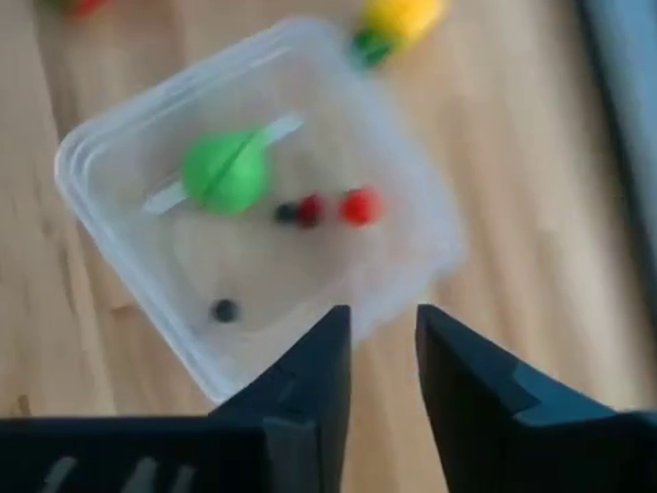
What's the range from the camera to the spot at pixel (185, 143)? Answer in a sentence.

The range from the camera to the spot at pixel (185, 143) is 302 mm.

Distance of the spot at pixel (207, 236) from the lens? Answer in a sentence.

From where the picture was taken, the spot at pixel (207, 236) is about 300 mm away.

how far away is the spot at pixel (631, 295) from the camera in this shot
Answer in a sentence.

The z-distance from the camera to the spot at pixel (631, 295) is 374 mm.

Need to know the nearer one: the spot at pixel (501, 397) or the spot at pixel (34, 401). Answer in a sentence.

Out of the spot at pixel (501, 397) and the spot at pixel (34, 401), closest to the camera is the spot at pixel (501, 397).

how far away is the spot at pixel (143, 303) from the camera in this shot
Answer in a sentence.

Seen from the camera, the spot at pixel (143, 303) lies at a depth of 287 mm.

